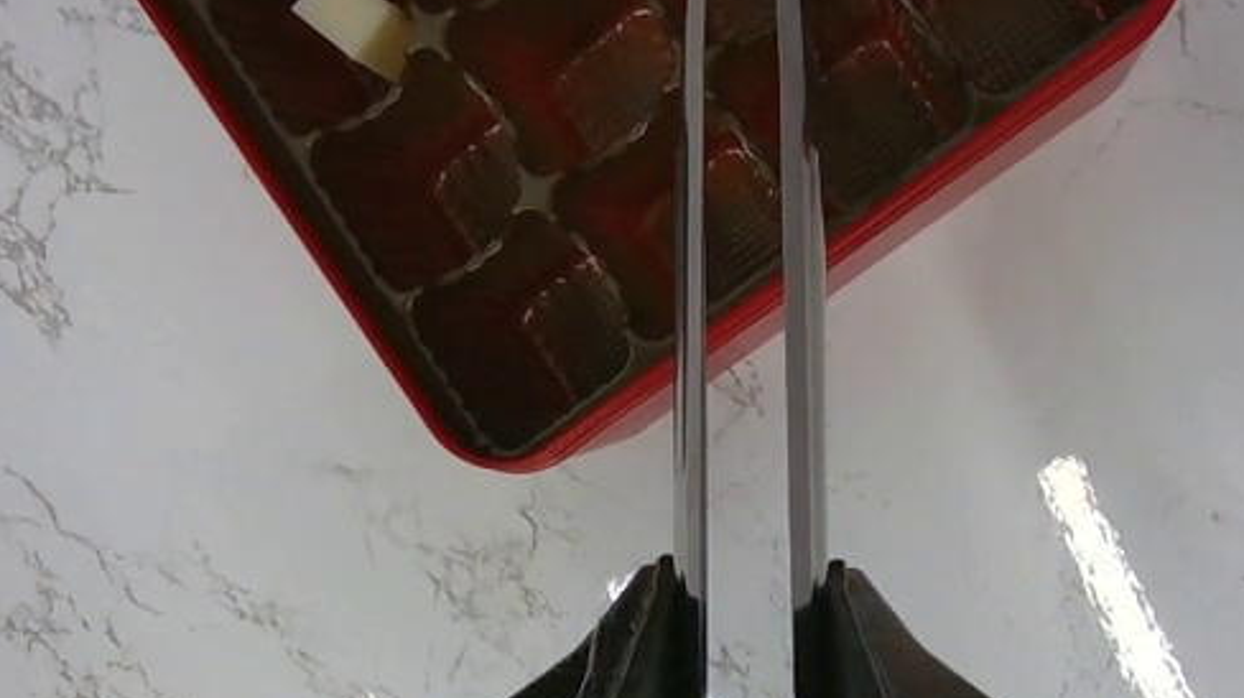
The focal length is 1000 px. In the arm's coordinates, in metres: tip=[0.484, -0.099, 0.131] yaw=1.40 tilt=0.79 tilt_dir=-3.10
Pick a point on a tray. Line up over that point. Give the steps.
Tray: at (477, 199)
Where the gripper would land: (848, 487)
Offset right in the picture ≈ -0.098 m
Offset up in the picture ≈ 0.076 m
Picture right, in the arm's axes = (cos(yaw), sin(yaw)) = (cos(1.40), sin(1.40)) = (0.170, 0.985)
Picture up, in the arm's axes = (-sin(yaw), cos(yaw)) = (-0.985, 0.170)
Move = offset right · picture right + offset up · picture up = -0.098 · (0.170, 0.985) + 0.076 · (-0.985, 0.170) = (-0.092, -0.084) m
New position = tip + move = (0.484, -0.099) + (-0.092, -0.084) = (0.392, -0.183) m
Distance to move = √((-0.092)² + (-0.084)²) = 0.125 m
Lined up before the move (within 0.02 m)? 0.125 ≥ 0.02, so no
